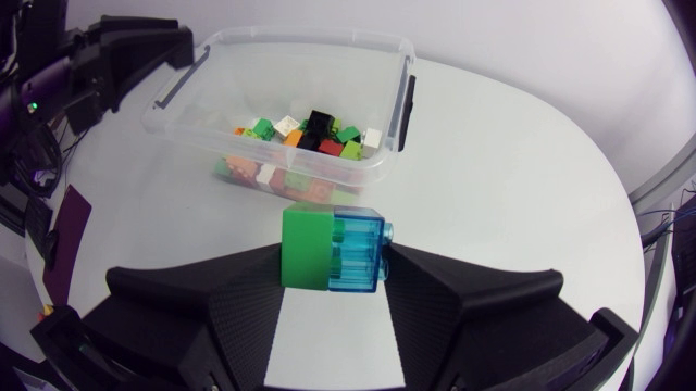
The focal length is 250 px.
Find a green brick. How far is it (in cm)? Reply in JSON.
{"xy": [308, 217], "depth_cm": 11.0}
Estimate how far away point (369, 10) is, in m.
0.434
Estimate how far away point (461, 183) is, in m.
0.346
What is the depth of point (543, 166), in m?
0.349
